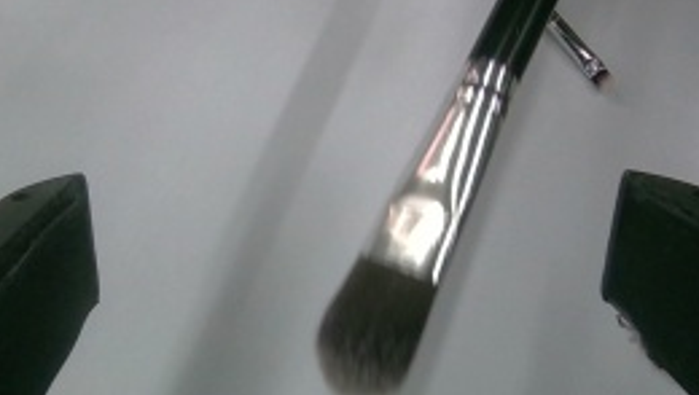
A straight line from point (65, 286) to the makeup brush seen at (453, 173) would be 7.0 centimetres long.
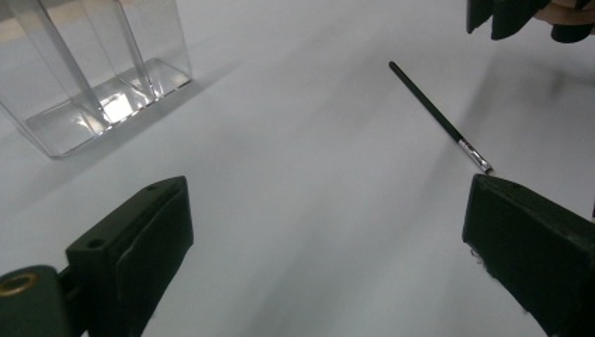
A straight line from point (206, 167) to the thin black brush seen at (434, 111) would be 19.1 centimetres long.
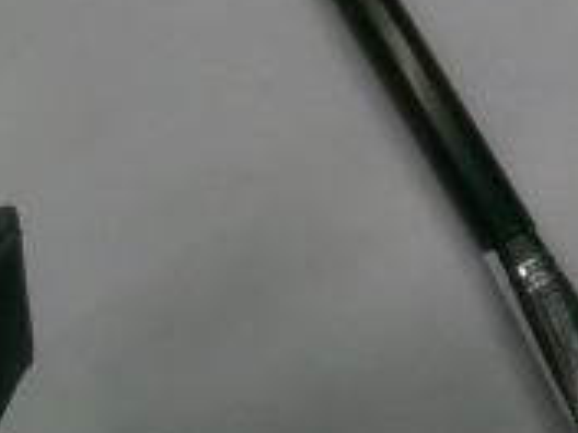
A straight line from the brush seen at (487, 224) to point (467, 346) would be 2.6 centimetres long.
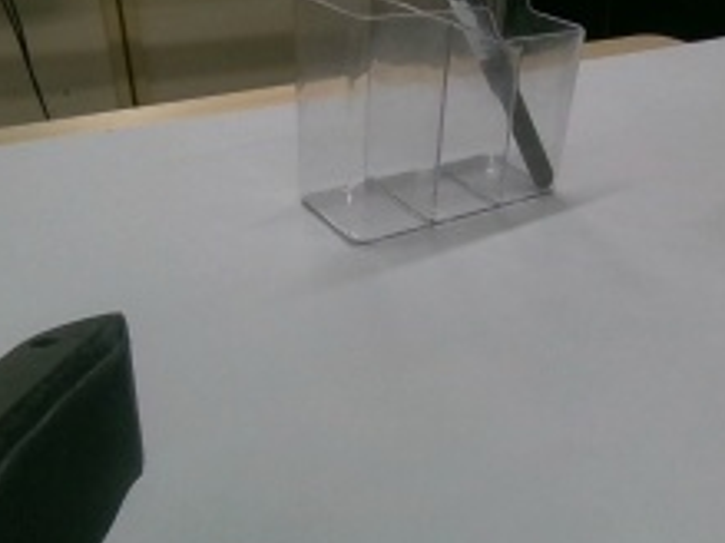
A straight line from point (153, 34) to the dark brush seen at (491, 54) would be 133.0 centimetres long.
